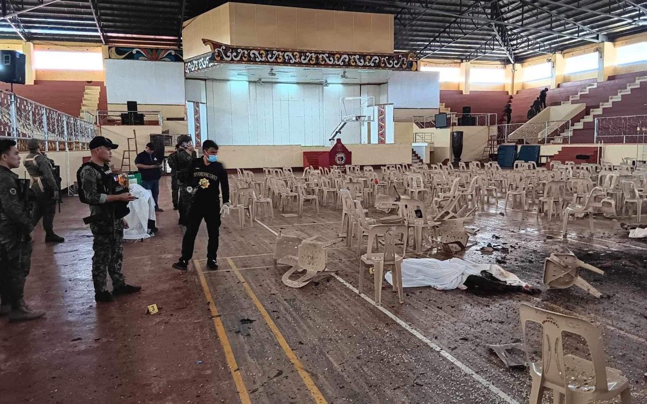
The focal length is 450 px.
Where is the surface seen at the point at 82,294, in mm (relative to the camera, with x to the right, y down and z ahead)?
(-2560, 988, 4828)

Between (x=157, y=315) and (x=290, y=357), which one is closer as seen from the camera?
(x=290, y=357)

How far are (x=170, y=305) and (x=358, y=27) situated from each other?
2163 centimetres

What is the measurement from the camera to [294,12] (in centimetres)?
2212

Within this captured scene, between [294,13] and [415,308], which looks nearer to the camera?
[415,308]

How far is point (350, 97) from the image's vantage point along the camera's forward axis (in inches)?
1115

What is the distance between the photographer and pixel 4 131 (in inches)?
309

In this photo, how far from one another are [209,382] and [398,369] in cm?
128

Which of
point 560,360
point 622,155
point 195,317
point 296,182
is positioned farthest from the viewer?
point 622,155

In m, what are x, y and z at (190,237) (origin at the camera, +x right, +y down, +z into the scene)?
(-1.63, 0.44, 5.59)

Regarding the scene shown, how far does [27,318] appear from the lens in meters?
4.11

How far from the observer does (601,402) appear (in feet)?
8.86

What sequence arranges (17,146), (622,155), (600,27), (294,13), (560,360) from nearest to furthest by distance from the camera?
(560,360), (17,146), (622,155), (294,13), (600,27)

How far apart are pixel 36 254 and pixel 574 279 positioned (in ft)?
22.9

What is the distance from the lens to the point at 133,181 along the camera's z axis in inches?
302

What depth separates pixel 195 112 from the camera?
24719mm

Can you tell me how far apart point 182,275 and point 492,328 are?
3.52 metres

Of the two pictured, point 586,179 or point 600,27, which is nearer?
point 586,179

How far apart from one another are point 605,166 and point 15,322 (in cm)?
1487

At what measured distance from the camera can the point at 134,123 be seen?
21.1m

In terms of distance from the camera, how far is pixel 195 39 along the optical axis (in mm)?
23016

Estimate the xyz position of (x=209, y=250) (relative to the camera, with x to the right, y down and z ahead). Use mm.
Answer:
(-1442, 608, 5730)

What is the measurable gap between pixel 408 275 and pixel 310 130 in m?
24.2
